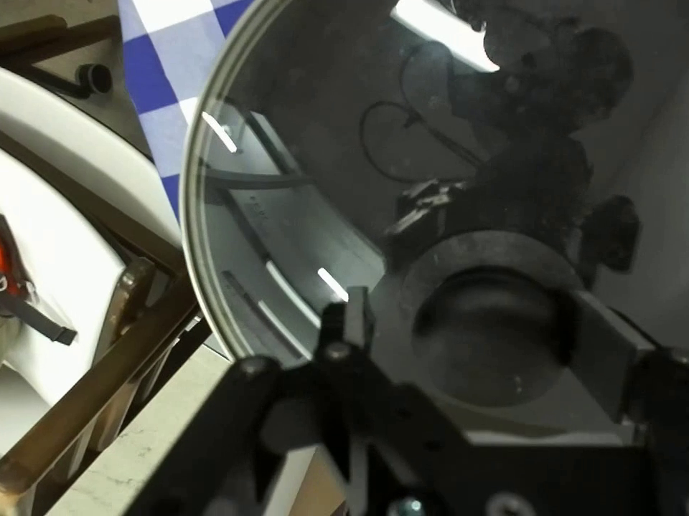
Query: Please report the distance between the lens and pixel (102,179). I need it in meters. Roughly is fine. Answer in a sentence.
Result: It's roughly 0.74 m from the lens.
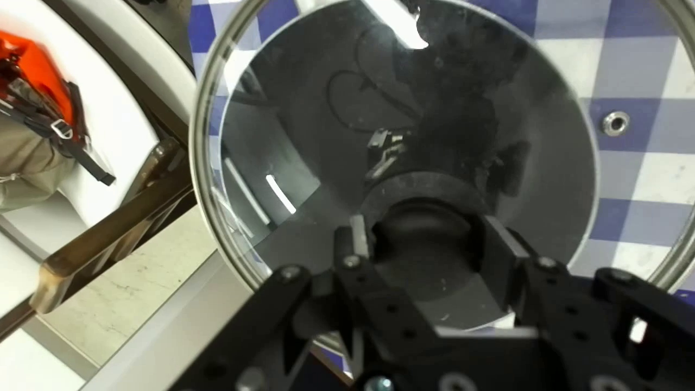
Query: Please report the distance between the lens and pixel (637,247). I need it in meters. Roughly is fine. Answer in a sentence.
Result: It's roughly 0.33 m from the lens.
